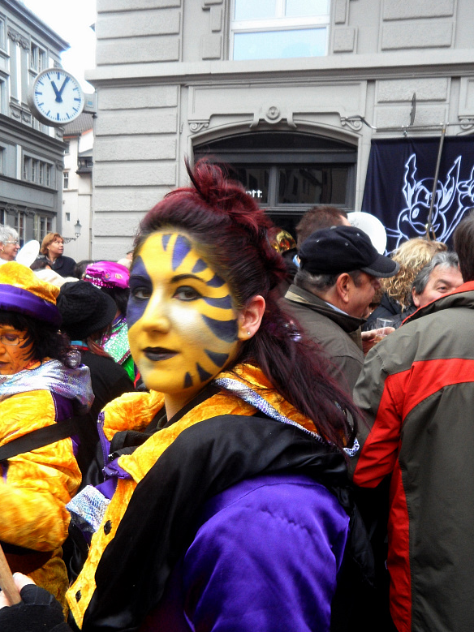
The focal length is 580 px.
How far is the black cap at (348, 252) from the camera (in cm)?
146.0
